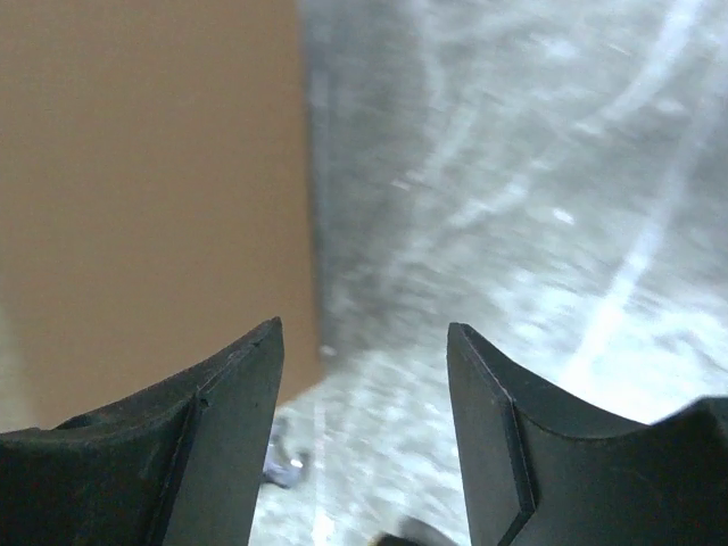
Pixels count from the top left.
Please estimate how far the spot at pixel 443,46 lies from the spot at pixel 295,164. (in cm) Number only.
11.3

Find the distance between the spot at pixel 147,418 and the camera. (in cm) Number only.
7.7

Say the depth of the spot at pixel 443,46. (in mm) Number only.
238

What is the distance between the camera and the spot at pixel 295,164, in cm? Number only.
30.4

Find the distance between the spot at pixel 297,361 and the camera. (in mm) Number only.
314

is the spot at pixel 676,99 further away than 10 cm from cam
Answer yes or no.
Yes

